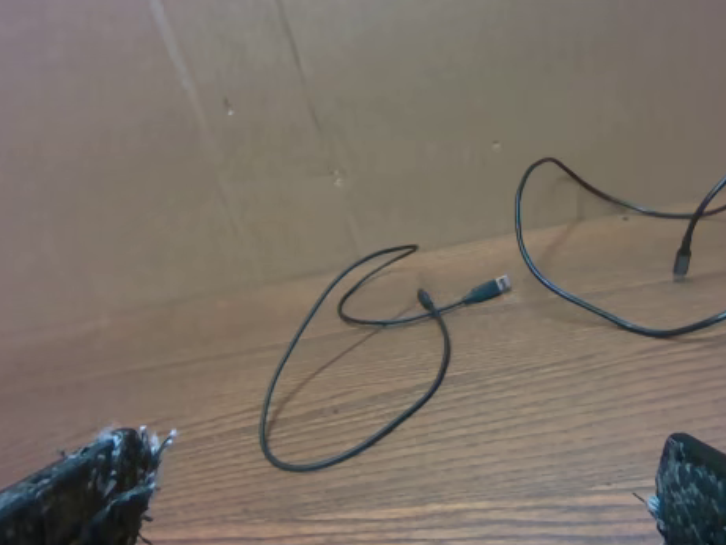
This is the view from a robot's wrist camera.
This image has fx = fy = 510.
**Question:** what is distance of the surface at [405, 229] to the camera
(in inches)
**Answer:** Approximately 24.9 in

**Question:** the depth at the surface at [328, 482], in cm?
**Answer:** Approximately 34.7 cm

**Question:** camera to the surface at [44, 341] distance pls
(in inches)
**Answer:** Approximately 29.8 in

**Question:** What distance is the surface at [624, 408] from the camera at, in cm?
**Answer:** Approximately 31.8 cm

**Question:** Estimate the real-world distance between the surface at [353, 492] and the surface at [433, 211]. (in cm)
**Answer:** Approximately 36.9 cm

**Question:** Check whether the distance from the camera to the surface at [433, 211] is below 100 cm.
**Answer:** Yes

